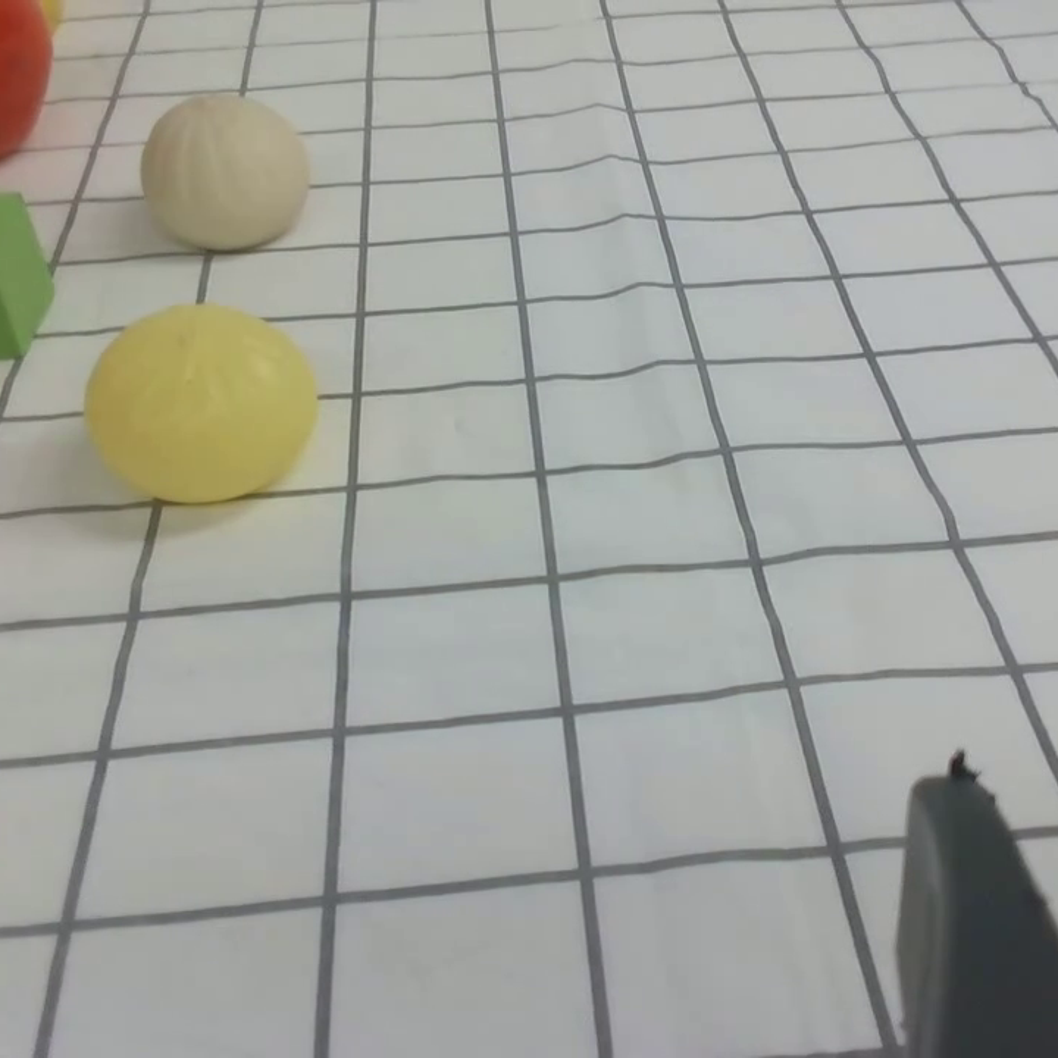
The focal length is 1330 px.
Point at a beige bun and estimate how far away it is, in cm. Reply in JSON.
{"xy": [225, 171], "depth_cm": 41.1}
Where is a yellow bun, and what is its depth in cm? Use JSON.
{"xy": [203, 404], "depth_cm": 31.6}
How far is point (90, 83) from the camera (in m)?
0.519
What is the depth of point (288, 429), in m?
0.330
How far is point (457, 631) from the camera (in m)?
0.305
